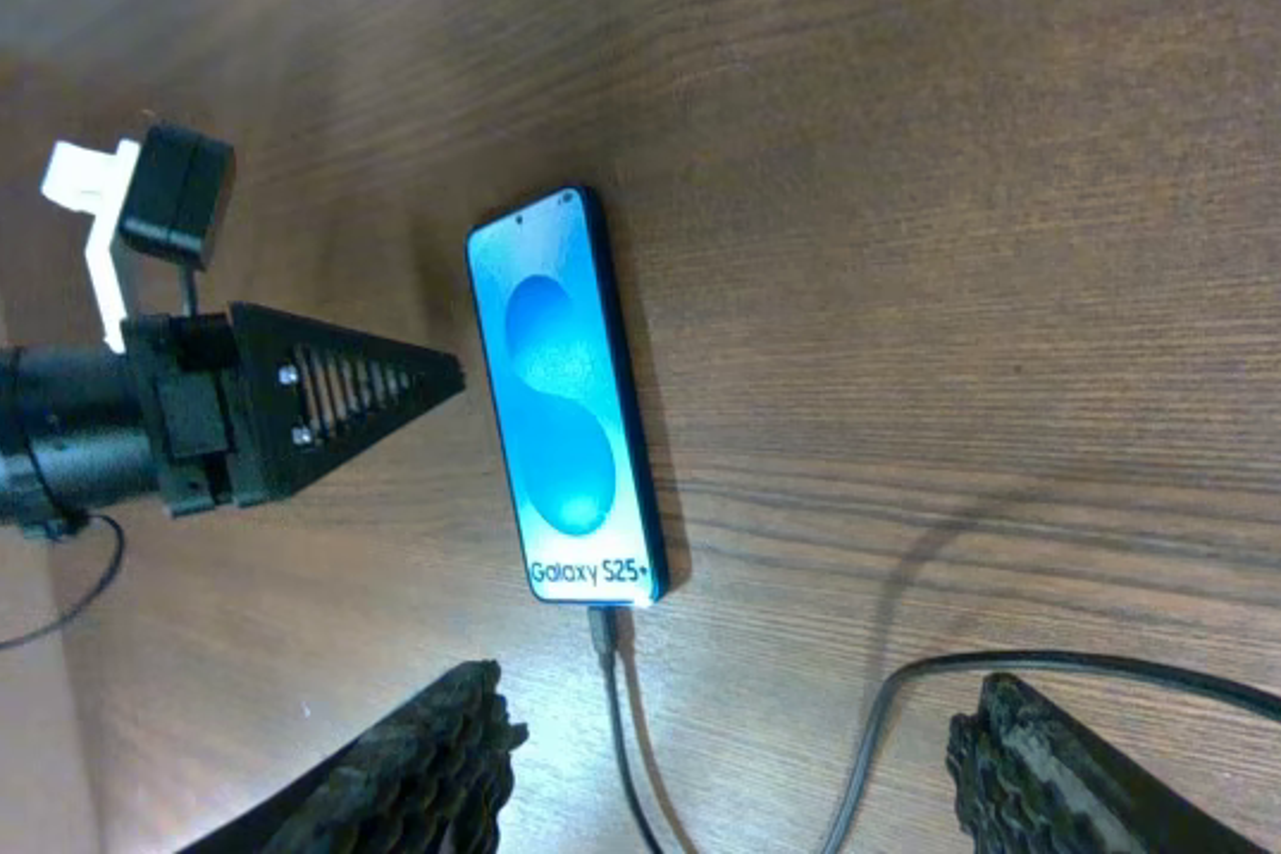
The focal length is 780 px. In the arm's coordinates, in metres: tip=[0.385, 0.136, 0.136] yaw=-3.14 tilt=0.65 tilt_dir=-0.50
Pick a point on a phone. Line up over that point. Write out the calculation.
Phone: pixel (540, 258)
Going straight down, the gripper lands at: (1034, 489)
Offset right in the image ≈ -0.187 m
Offset up in the image ≈ 0.070 m
Image right, in the arm's axes = (cos(yaw), sin(yaw)) = (cos(-3.14), sin(-3.14)) = (-1.000, -0.002)
Image up, in the arm's axes = (-sin(yaw), cos(yaw)) = (0.002, -1.000)
Move = offset right × image right + offset up × image up = -0.187 × (-1.000, -0.002) + 0.070 × (0.002, -1.000) = (0.187, -0.070) m
New position = tip + move = (0.385, 0.136) + (0.187, -0.070) = (0.572, 0.066) m
Distance to move = √(0.187² + (-0.070)²) = 0.200 m
Lined up before moving (within 0.02 m)? 0.200 ≥ 0.02, so no
